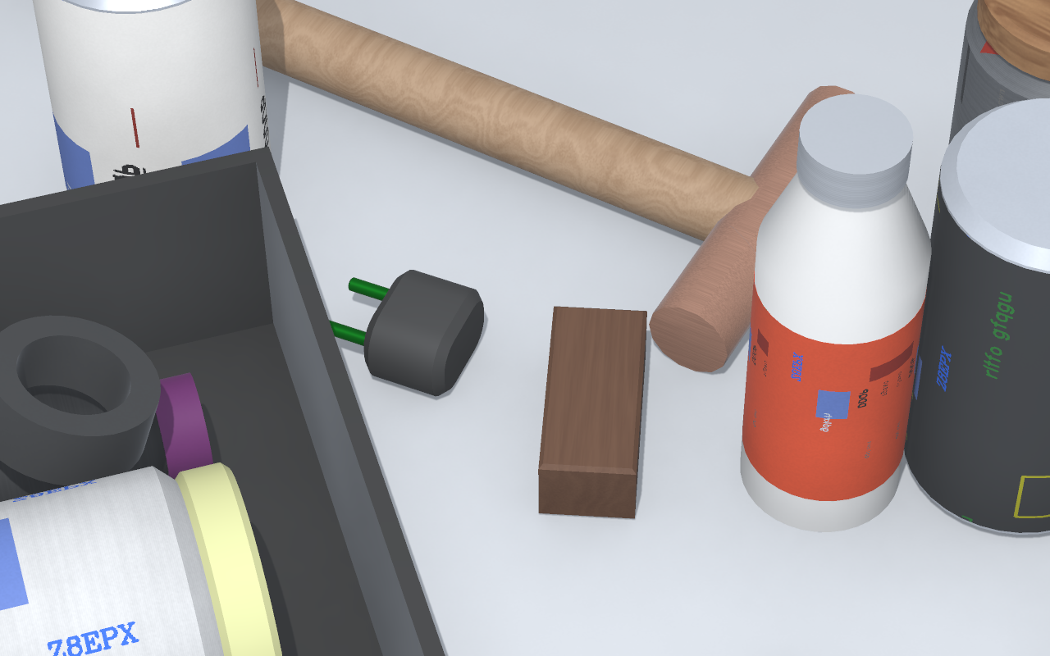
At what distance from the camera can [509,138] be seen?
3.129 ft

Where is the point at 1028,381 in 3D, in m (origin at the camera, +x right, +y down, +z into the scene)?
(0.139, 0.015, 0.815)

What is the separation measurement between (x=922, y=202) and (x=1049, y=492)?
142 millimetres

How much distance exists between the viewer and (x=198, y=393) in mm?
905

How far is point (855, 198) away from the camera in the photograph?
2.551 ft

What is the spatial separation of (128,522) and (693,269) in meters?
0.22

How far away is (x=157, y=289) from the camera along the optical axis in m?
0.90

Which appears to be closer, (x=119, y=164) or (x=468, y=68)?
(x=119, y=164)

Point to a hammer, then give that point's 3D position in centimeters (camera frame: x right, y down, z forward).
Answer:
(563, 158), at (1.2, -5.4, 94.7)

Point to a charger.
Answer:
(418, 330)

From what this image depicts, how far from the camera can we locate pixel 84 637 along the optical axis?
0.76 meters

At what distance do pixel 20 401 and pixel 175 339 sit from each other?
0.12 metres

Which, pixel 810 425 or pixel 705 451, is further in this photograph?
pixel 705 451

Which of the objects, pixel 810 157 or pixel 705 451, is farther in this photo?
pixel 705 451

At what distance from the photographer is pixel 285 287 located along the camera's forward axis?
2.854ft

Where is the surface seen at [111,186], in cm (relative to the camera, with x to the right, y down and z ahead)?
(-12.1, -4.1, 86.3)

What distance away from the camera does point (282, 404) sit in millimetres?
902

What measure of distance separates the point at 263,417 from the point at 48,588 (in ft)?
0.50

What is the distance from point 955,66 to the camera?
1.00m
